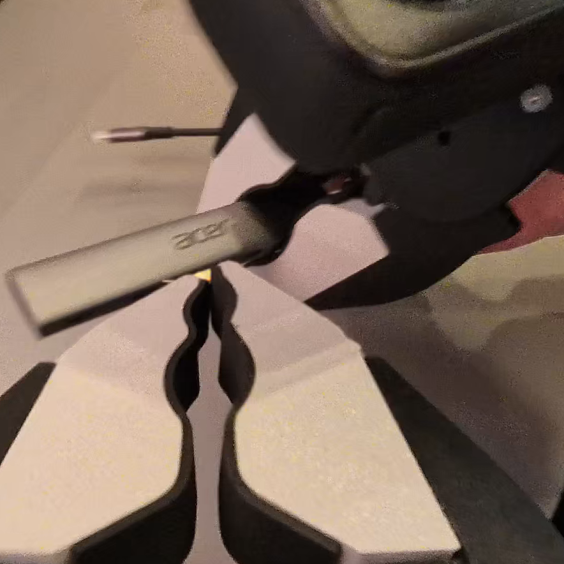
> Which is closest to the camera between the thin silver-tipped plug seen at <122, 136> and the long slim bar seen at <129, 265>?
The long slim bar
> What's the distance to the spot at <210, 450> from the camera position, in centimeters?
24.6 cm
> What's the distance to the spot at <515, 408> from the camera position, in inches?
10.0 in
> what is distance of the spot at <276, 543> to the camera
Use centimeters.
6.6 cm
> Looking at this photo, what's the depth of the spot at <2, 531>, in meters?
0.059 m
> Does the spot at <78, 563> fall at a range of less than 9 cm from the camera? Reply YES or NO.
YES
